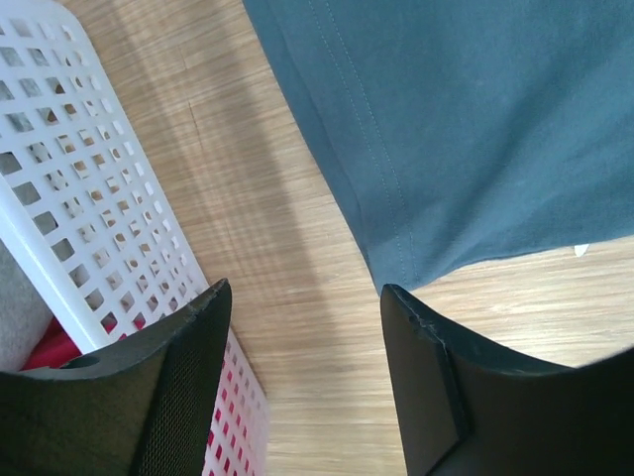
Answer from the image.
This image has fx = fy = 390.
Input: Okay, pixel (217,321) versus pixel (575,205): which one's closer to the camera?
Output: pixel (217,321)
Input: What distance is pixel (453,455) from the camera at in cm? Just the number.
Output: 7.7
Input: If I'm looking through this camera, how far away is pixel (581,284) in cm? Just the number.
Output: 18.5
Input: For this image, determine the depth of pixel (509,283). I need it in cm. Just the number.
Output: 19.4
